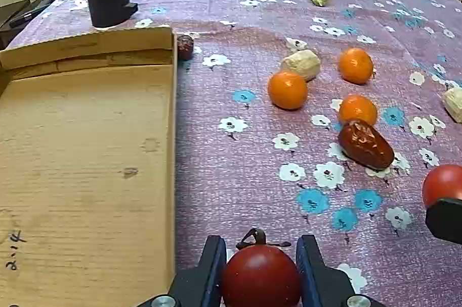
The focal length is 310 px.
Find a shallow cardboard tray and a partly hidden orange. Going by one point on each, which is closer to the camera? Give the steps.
Shallow cardboard tray: at (43, 201), depth ≈ 17.6 cm
Partly hidden orange: at (288, 89), depth ≈ 24.6 cm
Depths: 17.6 < 24.6
Closer to the camera: shallow cardboard tray
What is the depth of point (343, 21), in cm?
40.2
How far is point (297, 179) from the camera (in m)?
0.219
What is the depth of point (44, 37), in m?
0.308
